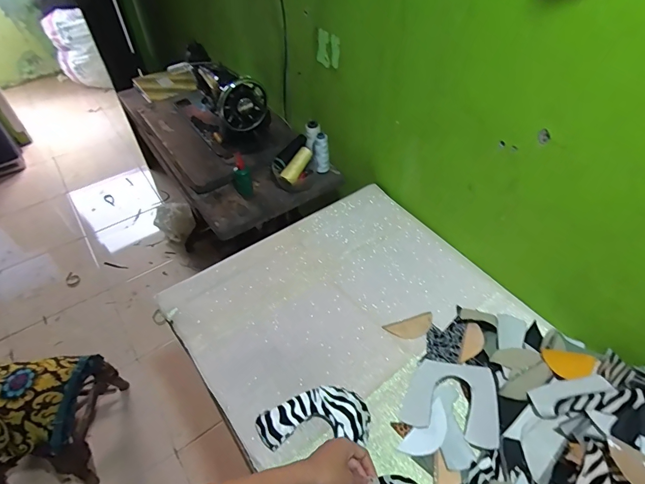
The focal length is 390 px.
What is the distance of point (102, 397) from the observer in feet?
4.539

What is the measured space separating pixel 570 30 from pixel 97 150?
246.3 centimetres

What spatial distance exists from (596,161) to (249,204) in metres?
0.731

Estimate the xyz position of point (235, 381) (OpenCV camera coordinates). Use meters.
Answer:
(-0.156, 0.250, 0.698)

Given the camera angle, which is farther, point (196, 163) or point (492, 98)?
point (196, 163)

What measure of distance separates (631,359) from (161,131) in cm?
128.5

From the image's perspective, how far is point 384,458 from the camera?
62.5 centimetres

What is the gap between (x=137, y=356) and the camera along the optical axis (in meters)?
1.510

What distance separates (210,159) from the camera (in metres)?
1.127

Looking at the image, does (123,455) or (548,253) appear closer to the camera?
(548,253)

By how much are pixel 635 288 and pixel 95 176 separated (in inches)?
95.00

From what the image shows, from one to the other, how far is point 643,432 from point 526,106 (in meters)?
0.487

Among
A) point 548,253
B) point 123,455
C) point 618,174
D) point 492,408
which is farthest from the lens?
point 123,455

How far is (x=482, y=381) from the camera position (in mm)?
656

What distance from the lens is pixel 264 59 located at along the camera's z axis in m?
1.297

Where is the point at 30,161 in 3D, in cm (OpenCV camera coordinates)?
(-163.2, -45.2, 217.3)

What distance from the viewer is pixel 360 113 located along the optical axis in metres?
0.990

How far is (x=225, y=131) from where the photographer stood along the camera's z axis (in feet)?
3.728

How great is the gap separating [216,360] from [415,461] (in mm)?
386

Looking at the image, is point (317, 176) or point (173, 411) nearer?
point (317, 176)

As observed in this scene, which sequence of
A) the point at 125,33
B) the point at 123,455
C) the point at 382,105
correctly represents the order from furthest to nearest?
the point at 125,33, the point at 123,455, the point at 382,105

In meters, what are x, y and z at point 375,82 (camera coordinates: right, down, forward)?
(0.120, -0.364, 0.886)

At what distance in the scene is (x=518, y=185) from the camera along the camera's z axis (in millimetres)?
682
